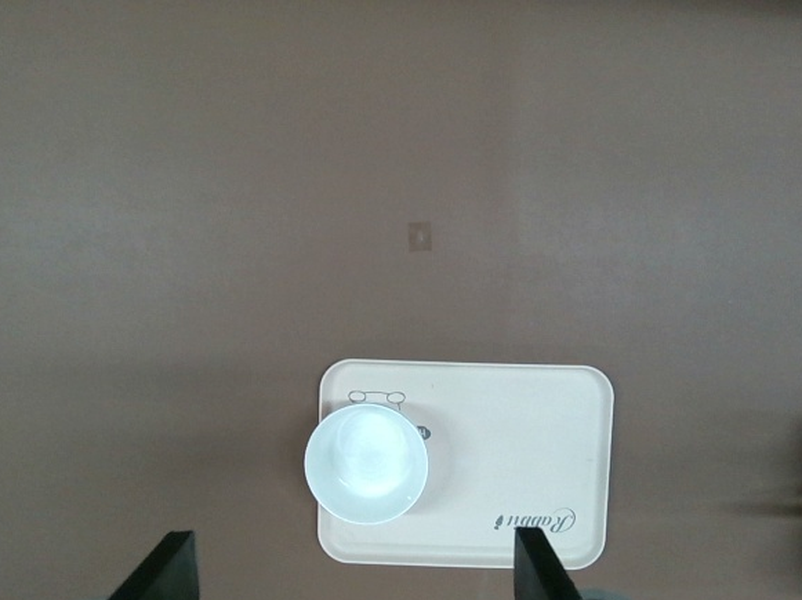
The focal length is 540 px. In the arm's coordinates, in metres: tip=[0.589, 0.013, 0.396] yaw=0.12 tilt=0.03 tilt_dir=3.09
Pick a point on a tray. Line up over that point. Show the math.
Tray: pixel (518, 435)
Going straight down, the gripper lands at: (395, 364)
Error right in the picture ≈ 0.129 m
Error up in the picture ≈ -0.077 m
Picture right, in the arm's axes = (cos(yaw), sin(yaw)) = (cos(0.12), sin(0.12)) = (0.993, 0.120)
Picture up, in the arm's axes = (-sin(yaw), cos(yaw)) = (-0.120, 0.993)
Move = error right · picture right + error up · picture up = 0.129 · (0.993, 0.120) + (-0.077) · (-0.120, 0.993) = (0.137, -0.061) m
Target = tip + move = (0.589, 0.013) + (0.137, -0.061) = (0.726, -0.048) m
Distance to move = √(0.137² + (-0.061)²) = 0.150 m
Lined up before the move (within 0.02 m)? 0.150 ≥ 0.02, so no
